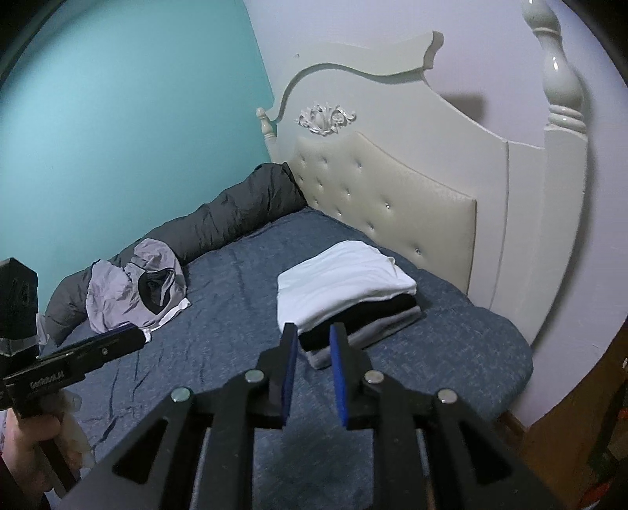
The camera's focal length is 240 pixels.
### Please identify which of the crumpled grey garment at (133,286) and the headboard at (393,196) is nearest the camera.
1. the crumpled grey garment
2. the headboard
2.

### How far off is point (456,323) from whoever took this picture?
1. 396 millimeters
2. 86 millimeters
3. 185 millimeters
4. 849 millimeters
1.

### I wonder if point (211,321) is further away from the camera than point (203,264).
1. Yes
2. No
2.

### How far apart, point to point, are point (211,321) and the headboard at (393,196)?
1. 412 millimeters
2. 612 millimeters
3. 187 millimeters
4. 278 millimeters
2.

